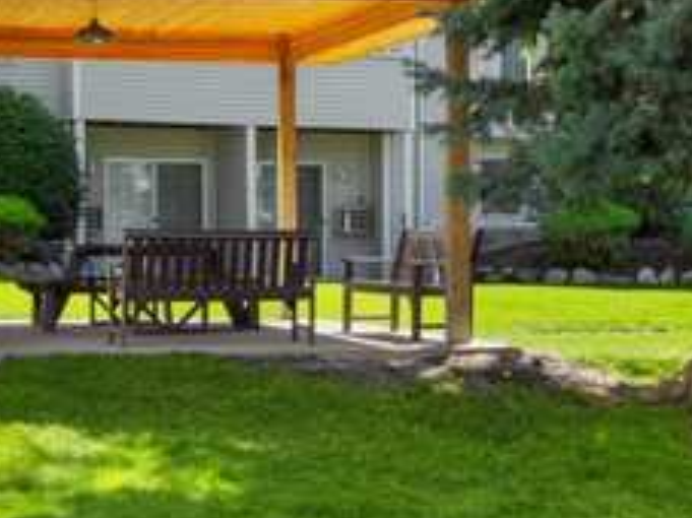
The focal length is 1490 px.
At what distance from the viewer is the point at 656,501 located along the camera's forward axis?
6266 mm

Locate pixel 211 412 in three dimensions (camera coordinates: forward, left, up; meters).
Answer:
(8.01, 0.72, -0.83)

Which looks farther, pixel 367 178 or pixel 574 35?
pixel 367 178

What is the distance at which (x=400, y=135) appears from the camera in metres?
25.5

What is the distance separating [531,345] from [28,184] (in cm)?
1096

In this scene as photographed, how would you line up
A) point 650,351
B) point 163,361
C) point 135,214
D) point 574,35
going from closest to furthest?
1. point 574,35
2. point 163,361
3. point 650,351
4. point 135,214

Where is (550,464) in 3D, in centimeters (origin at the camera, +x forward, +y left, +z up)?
(696, -92, -93)

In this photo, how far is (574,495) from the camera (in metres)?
6.32

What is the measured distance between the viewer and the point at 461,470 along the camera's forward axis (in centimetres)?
676

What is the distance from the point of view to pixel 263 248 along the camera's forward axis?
1084 centimetres

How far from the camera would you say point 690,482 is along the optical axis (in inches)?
261

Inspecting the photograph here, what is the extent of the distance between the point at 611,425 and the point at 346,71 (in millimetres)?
17256

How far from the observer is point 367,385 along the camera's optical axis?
30.2 feet

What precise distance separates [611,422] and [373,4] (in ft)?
15.8

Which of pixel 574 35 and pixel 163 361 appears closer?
pixel 574 35

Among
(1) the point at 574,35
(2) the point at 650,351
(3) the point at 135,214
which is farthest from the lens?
(3) the point at 135,214

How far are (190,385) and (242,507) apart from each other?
301 centimetres

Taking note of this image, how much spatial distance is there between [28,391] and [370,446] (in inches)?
88.8

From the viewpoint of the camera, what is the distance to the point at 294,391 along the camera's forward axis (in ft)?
28.9

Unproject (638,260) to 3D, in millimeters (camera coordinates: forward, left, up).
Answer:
(23325, -4412, -13)

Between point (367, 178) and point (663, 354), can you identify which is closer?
point (663, 354)

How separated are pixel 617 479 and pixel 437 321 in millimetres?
7245

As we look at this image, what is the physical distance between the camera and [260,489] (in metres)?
6.21
